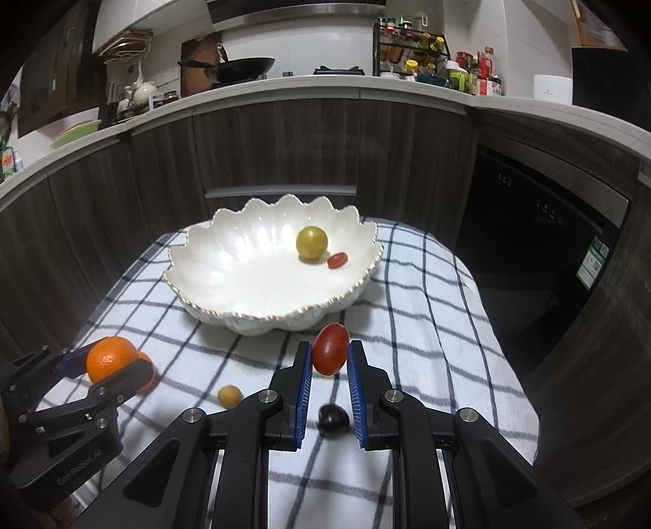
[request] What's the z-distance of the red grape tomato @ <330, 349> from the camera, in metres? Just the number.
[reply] 0.12
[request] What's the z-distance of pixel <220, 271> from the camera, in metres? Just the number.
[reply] 0.35
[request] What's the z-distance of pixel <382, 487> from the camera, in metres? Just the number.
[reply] 0.14
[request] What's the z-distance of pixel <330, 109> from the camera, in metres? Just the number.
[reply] 0.66
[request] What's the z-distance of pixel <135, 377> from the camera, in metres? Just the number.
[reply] 0.11
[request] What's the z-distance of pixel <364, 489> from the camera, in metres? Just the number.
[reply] 0.14
